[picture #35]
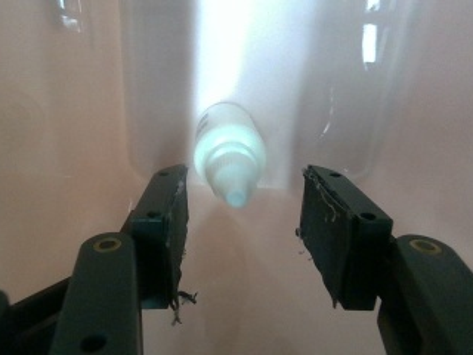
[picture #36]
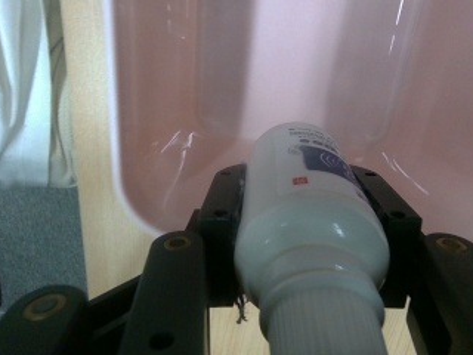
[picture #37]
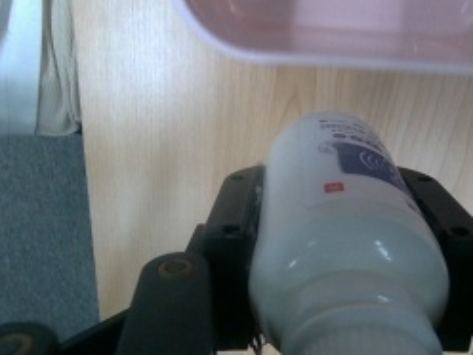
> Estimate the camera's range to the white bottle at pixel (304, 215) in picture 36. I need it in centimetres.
6.6
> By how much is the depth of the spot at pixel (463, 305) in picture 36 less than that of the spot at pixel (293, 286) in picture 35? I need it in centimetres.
18.2
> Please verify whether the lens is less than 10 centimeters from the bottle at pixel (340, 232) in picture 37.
yes
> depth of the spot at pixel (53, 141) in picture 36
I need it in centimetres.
28.2
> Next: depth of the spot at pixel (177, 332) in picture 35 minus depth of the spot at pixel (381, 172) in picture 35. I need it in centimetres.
4.7
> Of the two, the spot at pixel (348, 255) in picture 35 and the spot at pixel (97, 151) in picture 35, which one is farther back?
spot at pixel (97, 151) in picture 35
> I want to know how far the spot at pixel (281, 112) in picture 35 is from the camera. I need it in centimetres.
17.8
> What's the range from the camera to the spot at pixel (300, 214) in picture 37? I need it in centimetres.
7.1
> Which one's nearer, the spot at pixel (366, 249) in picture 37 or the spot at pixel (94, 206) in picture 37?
spot at pixel (366, 249) in picture 37
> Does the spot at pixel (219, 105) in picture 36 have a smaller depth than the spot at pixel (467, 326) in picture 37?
no
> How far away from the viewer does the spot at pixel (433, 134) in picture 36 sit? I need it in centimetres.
22.5
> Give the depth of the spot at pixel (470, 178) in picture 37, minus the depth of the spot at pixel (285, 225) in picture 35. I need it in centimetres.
4.5
